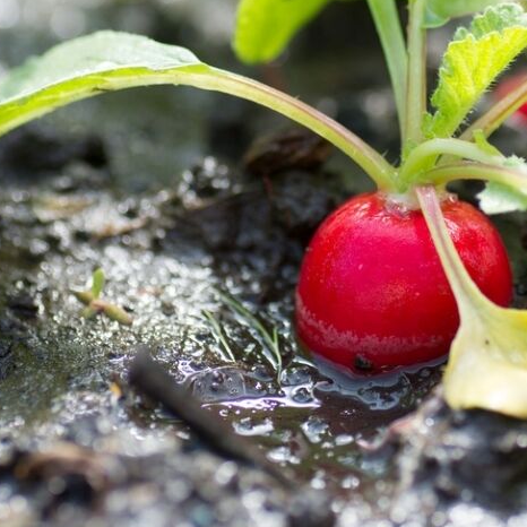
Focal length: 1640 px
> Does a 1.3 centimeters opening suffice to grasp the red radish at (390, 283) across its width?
No.
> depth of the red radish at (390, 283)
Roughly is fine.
20 centimeters.
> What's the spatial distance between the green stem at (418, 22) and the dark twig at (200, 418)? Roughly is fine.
7 centimeters.
